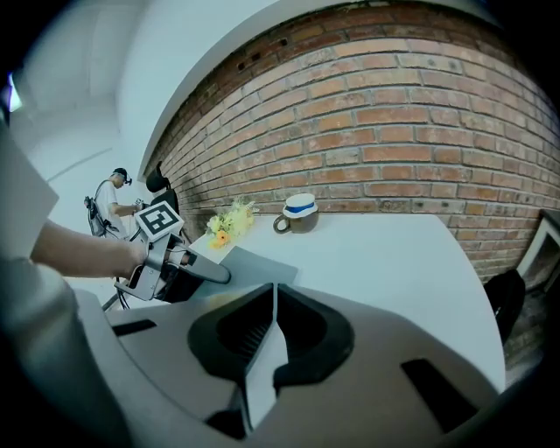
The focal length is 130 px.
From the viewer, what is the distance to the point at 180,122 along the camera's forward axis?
64.3cm

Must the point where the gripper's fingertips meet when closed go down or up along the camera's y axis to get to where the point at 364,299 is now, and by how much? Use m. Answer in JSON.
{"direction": "down", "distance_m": 0.067}

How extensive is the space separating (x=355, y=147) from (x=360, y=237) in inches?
11.45

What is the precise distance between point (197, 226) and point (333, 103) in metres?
1.39

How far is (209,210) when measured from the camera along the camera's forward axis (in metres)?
0.95

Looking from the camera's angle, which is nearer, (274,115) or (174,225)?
(174,225)

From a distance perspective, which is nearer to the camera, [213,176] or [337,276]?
[337,276]

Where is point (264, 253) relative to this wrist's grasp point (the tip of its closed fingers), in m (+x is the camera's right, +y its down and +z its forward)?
(-0.026, 0.030, 0.219)

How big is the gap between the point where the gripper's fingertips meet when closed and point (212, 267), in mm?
147

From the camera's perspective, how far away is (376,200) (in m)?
0.41

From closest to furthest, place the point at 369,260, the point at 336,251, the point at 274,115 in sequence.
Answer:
the point at 369,260 → the point at 336,251 → the point at 274,115

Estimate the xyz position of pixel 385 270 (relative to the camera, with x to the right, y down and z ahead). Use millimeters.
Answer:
(189, 89, 187)

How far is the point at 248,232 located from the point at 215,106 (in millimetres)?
630

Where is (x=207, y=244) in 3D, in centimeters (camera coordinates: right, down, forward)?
(-25.1, 8.8, 44.1)

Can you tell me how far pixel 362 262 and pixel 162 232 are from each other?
34.9 centimetres

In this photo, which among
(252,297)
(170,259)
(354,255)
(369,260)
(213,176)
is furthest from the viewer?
(213,176)

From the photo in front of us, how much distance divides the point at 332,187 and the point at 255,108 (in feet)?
1.43

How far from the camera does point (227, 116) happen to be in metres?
0.50

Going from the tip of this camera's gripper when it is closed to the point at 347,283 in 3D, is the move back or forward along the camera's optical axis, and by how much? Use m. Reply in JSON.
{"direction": "forward", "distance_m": 0.089}

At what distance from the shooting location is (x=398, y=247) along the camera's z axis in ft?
0.71

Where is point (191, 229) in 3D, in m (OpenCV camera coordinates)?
(-0.987, 0.110, 1.359)

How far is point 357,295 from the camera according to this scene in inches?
6.79

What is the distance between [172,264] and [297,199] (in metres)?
0.30

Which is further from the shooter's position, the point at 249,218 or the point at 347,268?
the point at 249,218

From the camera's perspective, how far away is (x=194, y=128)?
619mm

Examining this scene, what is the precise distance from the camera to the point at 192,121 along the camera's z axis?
1.964 ft

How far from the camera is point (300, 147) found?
17.45 inches
